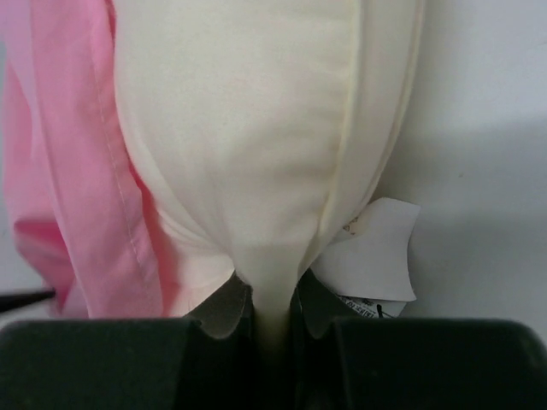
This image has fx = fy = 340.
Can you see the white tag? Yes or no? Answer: Yes
